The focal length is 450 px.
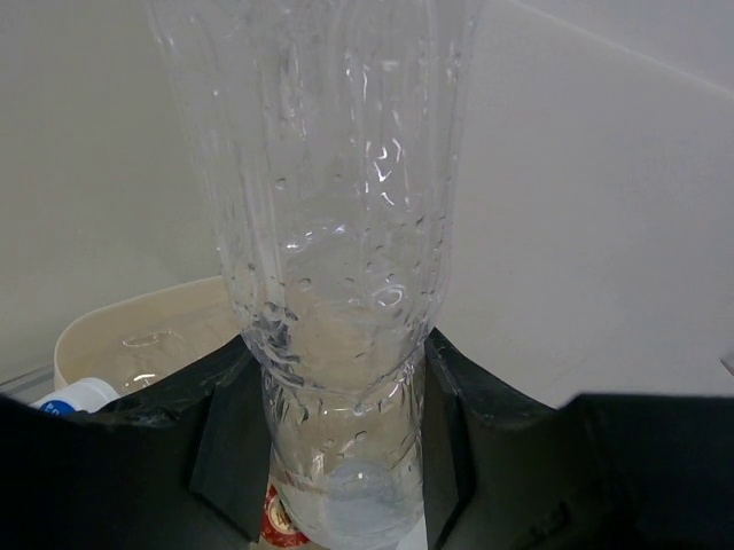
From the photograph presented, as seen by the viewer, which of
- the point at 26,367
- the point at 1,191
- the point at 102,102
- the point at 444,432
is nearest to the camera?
the point at 444,432

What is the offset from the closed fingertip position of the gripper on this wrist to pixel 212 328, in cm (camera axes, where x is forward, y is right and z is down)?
(18.7, -10.9, 2.0)

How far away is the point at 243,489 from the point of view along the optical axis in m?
0.102

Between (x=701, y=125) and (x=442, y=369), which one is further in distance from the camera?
(x=701, y=125)

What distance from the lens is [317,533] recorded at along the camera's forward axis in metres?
0.138

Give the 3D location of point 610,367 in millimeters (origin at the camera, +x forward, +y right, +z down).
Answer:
(495, 270, 97)

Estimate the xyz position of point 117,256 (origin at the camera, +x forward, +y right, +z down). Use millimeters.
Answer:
(537, -300, -28)

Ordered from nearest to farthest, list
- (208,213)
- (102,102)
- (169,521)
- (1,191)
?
1. (169,521)
2. (1,191)
3. (102,102)
4. (208,213)

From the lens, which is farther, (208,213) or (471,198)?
(208,213)

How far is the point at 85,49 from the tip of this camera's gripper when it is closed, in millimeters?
386

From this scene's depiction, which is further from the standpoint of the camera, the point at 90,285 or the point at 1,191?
the point at 90,285

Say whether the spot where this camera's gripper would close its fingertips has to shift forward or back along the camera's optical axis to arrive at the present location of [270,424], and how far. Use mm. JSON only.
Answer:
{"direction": "back", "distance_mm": 24}

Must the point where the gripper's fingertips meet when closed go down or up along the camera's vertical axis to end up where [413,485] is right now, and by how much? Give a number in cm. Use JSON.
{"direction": "down", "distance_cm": 4.7}

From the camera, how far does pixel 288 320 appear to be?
0.113 metres

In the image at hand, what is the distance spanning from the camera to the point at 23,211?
1.348 feet

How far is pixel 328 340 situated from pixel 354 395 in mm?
17

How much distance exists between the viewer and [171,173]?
0.533 metres

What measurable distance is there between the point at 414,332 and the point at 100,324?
23.6cm

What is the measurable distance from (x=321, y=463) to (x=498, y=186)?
434 mm

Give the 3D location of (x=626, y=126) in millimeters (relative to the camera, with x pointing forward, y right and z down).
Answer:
(420, 245, -144)

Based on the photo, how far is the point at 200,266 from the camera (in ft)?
2.257

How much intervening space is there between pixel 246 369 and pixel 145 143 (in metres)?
0.462

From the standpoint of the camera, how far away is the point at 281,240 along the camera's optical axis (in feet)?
0.359

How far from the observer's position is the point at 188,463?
0.232 ft

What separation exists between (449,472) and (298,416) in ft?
0.163

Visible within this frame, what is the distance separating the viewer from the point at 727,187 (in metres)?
0.395

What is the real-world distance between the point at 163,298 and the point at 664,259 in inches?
17.85
